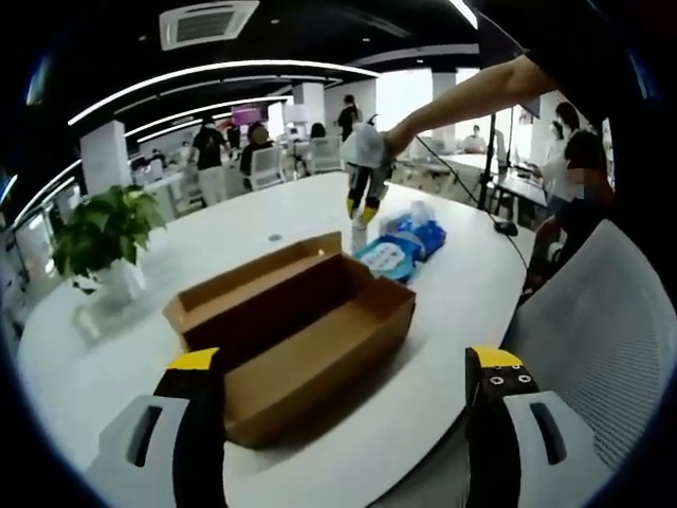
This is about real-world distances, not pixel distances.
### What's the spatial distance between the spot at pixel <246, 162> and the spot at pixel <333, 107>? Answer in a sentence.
distance from the spot at pixel <246, 162> to the spot at pixel <333, 107> is roughly 4.92 m

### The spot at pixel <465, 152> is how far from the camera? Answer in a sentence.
Looking through the camera, the spot at pixel <465, 152> is about 3.60 m away.

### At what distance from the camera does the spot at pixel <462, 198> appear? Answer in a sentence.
The z-distance from the camera to the spot at pixel <462, 198> is 2.61 m.

